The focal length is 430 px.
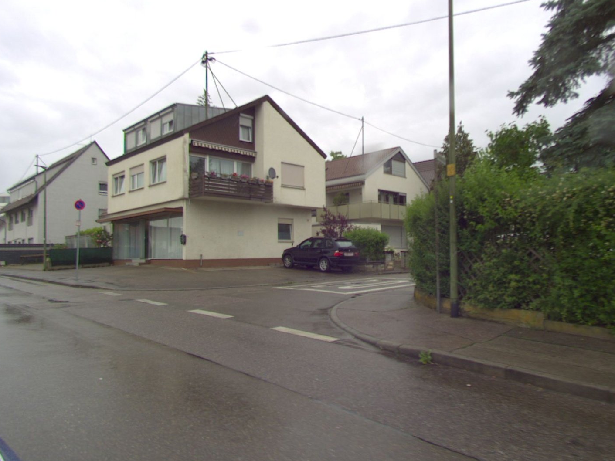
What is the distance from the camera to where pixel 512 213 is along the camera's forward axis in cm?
679

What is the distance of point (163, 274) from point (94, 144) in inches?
1277

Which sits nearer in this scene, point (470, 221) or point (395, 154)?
point (470, 221)

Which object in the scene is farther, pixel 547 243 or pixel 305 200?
pixel 305 200

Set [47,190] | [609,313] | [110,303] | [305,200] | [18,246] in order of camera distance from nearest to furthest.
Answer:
1. [609,313]
2. [110,303]
3. [305,200]
4. [47,190]
5. [18,246]

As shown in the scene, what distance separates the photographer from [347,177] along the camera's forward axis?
113 ft

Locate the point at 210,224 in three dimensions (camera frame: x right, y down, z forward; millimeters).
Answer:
(-5052, -337, 23273)

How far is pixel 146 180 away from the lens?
2547 centimetres

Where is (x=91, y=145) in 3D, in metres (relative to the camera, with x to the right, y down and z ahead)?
(-22.68, -8.69, 47.48)

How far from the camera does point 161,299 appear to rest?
12.7 meters

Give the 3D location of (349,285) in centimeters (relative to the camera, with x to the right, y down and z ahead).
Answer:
(166, 210, 1711)

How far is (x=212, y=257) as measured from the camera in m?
23.3

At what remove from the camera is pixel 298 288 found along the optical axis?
16359 millimetres

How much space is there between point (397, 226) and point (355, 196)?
4.26 metres

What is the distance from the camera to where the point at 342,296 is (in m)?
12.7

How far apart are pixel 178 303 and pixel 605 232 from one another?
33.1ft

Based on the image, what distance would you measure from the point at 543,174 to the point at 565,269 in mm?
1972

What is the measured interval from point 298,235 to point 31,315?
60.1 feet

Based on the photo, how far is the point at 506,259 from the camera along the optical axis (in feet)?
22.6

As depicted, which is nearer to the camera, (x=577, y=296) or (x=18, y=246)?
(x=577, y=296)

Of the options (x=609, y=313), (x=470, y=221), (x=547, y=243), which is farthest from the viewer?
(x=470, y=221)

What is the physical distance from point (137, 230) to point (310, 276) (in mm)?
15621

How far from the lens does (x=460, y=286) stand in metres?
7.58
